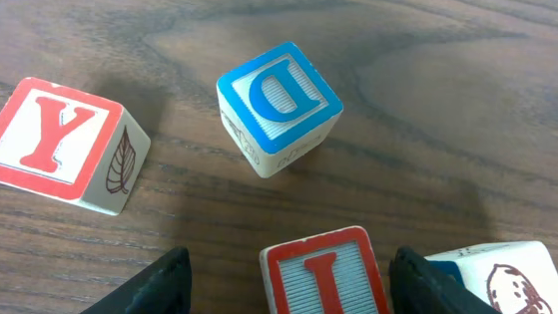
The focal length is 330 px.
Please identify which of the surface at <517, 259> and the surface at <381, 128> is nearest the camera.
The surface at <517, 259>

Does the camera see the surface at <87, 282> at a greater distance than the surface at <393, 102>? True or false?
False

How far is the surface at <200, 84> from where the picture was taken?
12.9 centimetres

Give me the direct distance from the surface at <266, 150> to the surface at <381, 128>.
6.1 centimetres

